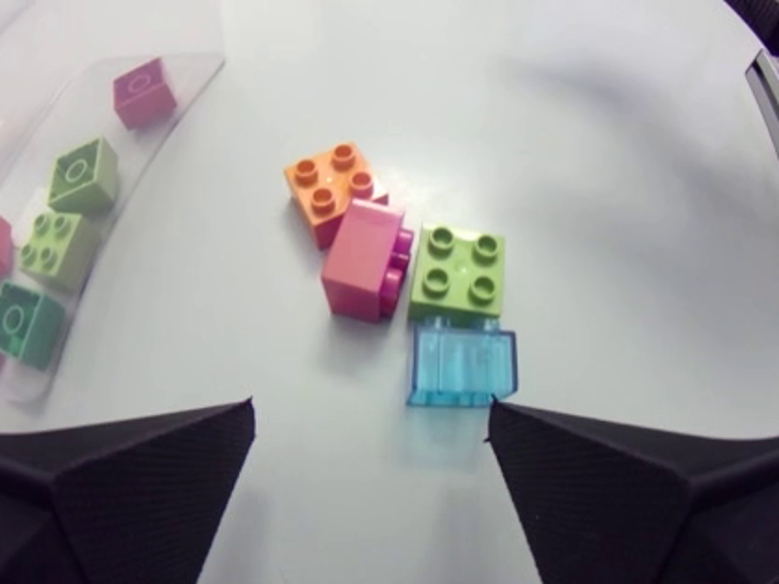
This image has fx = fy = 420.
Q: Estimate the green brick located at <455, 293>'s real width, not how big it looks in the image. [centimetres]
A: 3.0 cm
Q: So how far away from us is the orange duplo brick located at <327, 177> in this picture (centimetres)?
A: 15.8 cm
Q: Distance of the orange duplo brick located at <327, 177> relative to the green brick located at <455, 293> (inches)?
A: 2.6 in
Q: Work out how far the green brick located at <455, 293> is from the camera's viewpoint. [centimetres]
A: 14.3 cm
